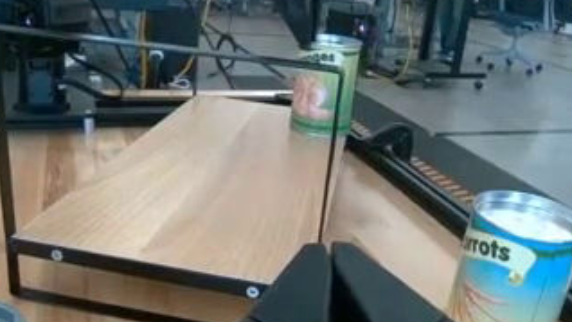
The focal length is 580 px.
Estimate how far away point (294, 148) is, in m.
0.580
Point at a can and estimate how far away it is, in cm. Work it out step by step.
Position in the image: (526, 232)
Edges: (463, 257), (565, 293)
Size in the image = √((565 − 463)² + (293 − 257)²) = 108 px
Actual size ≈ 6.1 cm
Distance = focal length × actual size ÷ size in the image = 580 × 6.1 ÷ 108 = 32.8 cm
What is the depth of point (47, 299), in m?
0.399
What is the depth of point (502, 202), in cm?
36.6
